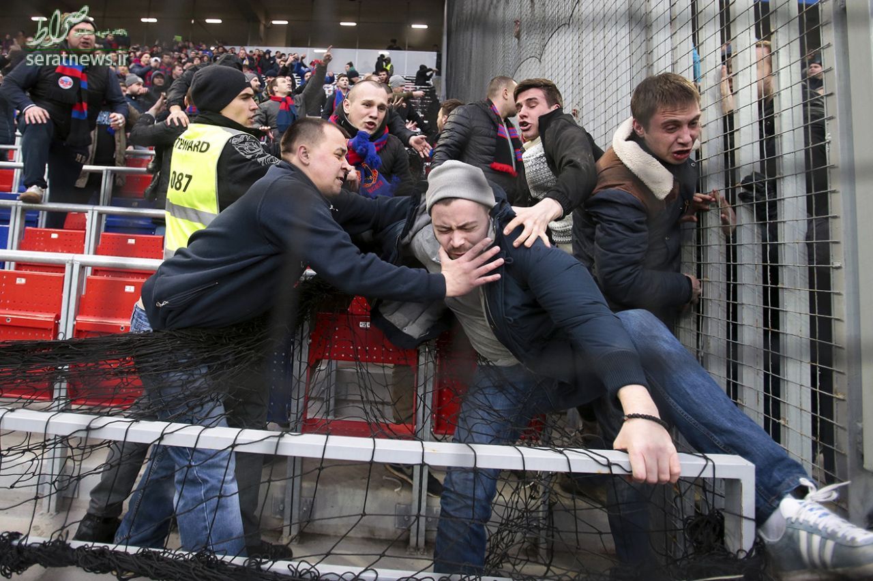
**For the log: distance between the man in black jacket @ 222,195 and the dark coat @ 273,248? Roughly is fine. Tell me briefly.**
Around 0.5 m.

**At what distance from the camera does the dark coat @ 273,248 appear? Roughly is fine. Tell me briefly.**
Close to 2.2 m.

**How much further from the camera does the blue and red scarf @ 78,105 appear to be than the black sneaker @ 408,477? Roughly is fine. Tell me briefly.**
Roughly 1.4 m farther from the camera.

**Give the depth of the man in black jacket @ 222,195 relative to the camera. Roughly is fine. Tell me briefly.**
2.6 m.

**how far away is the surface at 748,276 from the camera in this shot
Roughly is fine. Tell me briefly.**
2.4 m.

